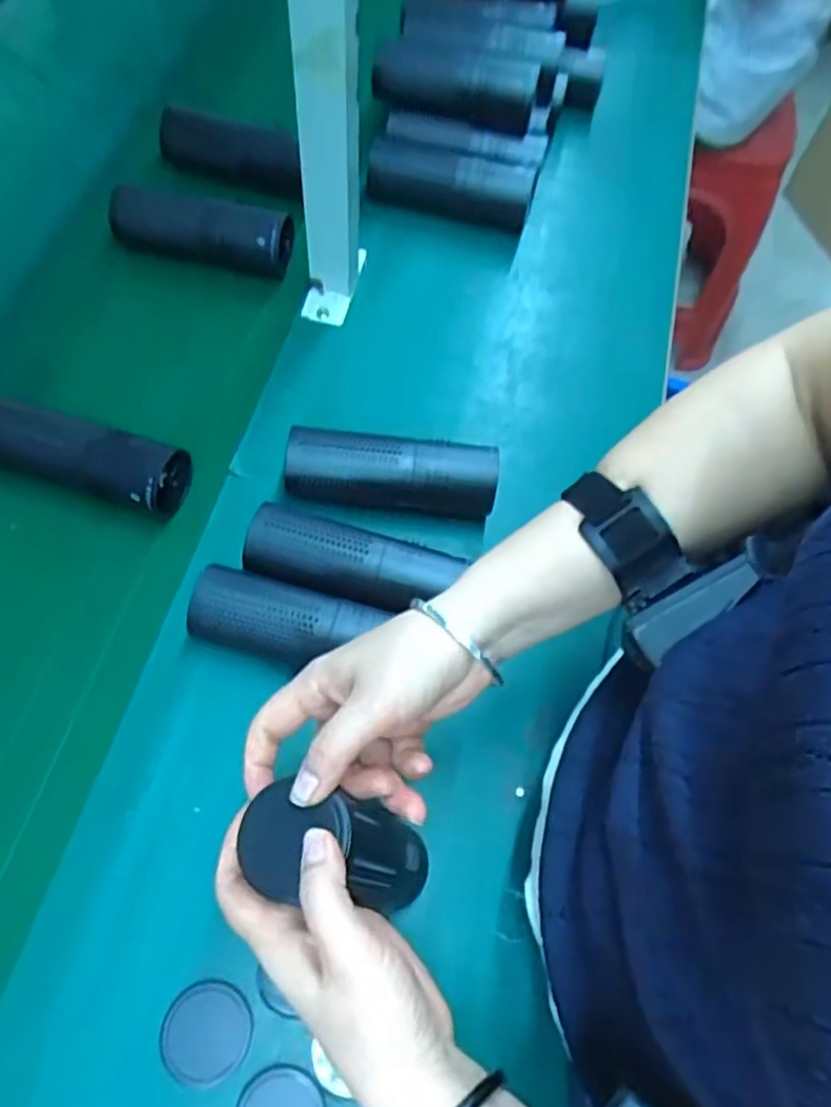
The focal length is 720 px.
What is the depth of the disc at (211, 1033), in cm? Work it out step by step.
Edges: (205, 980), (205, 1088)
True span ≈ 6.4 cm
Apparent span = 1088 − 980 = 108 px
Distance = focal length × true span ÷ apparent span = 720 × 6.4 ÷ 108 = 42.7 cm
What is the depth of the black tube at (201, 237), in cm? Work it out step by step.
Edges: (108, 212), (292, 249)
True span ≈ 17.7 cm
Apparent span = √((292 − 108)² + (249 − 212)²) = 188 px
Distance = focal length × true span ÷ apparent span = 720 × 17.7 ÷ 188 = 67.8 cm
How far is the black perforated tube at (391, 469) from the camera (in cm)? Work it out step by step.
Edges: (283, 463), (496, 486)
True span ≈ 16.9 cm
Apparent span = √((496 − 283)² + (486 − 463)²) = 214 px
Distance = focal length × true span ÷ apparent span = 720 × 16.9 ÷ 214 = 56.9 cm
